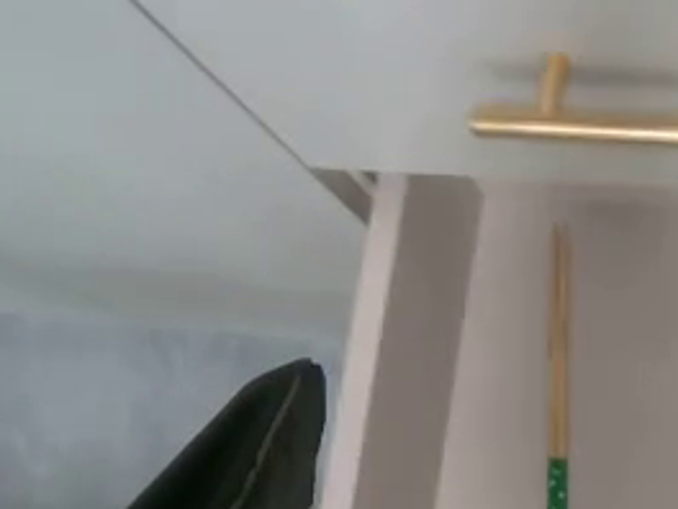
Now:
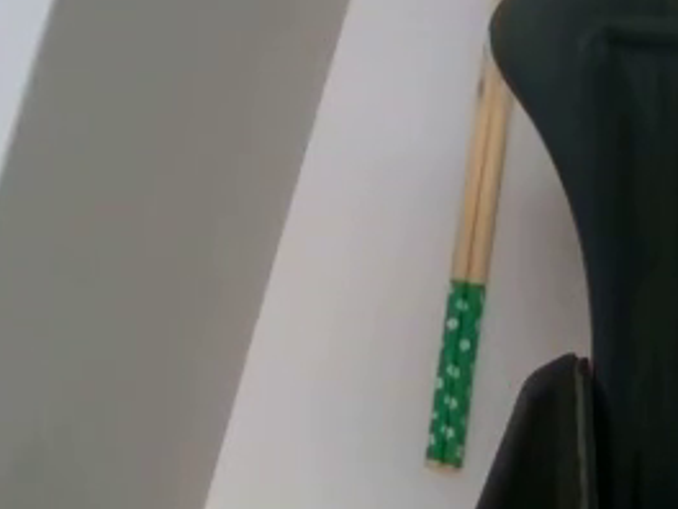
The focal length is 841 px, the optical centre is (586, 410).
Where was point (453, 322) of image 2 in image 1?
[552, 482]
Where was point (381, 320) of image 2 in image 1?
[508, 485]
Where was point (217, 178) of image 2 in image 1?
[420, 426]
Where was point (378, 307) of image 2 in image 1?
[506, 478]
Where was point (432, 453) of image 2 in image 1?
out of view
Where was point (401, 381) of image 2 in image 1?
out of view
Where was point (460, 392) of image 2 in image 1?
out of view
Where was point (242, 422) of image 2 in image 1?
out of view
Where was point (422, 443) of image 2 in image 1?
out of view
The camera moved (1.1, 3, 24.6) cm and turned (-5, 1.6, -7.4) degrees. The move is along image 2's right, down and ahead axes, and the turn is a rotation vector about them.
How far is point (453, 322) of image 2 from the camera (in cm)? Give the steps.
Same point in image 1: (552, 482)
Lens distortion: small
With the camera's turn undone = (552, 482) rotated by (5, -1.6, 7.4) degrees = (524, 402)
Shift in y = 402 - 322 = 80 px
Pixels from centre = 402 - 410 = -8 px
Depth = (focal length × move down - pixels from centre × move ahead) / shift = (841 × 3 - (-8) × 24.6) / 80 = (2523 - (-196.8)) / 80 = 2719.8 / 80 = 34.0 cm
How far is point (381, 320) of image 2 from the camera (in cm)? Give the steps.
Same point in image 1: (508, 485)
Lens distortion: small
With the camera's turn undone = (508, 485) rotated by (5, -1.6, 7.4) degrees = (480, 400)
Shift in x = 480 - 381 = 99 px
Pixels from centre = 480 - 586 = -106 px
Depth = (focal length × move right - pixels from centre × move ahead) / shift = (841 × 1.1 - (-106) × 24.6) / 99 = (925.1 - (-2607.6)) / 99 = 3532.7 / 99 = 35.7 cm
